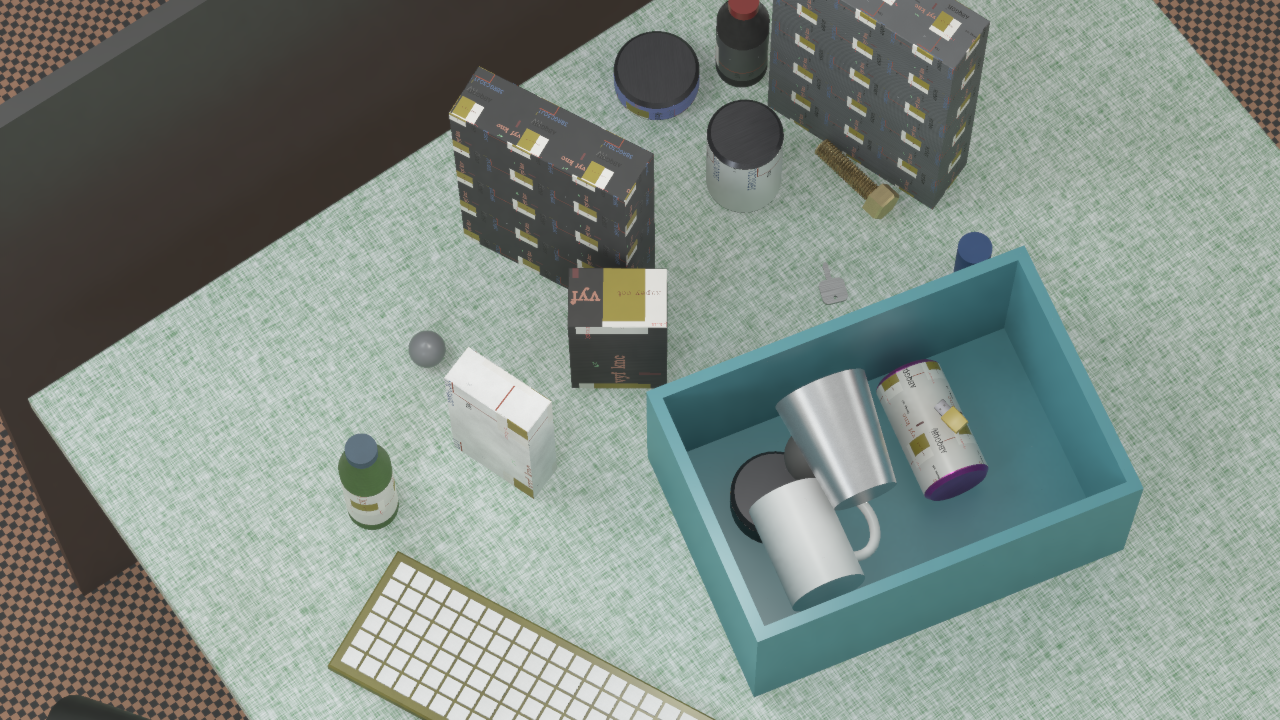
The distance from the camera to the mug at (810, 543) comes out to 11.7 feet.
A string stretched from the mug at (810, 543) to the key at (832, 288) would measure 1.0 feet.
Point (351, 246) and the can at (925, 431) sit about 2.0 feet from each other.
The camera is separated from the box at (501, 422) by 11.7 feet.
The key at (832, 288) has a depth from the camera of 12.4 feet.
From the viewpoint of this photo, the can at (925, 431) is 12.0 feet away.
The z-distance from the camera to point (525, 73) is 13.6 feet.
